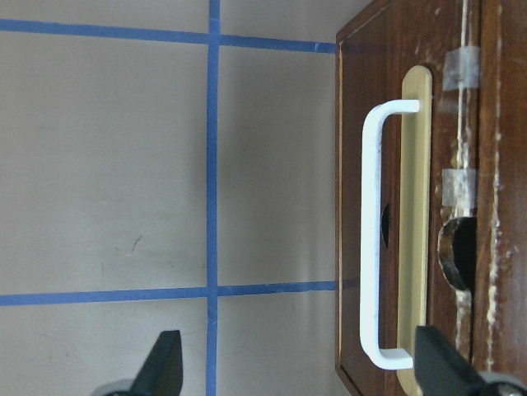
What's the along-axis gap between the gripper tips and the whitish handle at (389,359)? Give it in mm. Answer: 77
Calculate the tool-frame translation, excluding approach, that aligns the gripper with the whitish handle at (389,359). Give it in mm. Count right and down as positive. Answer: (65, 53)
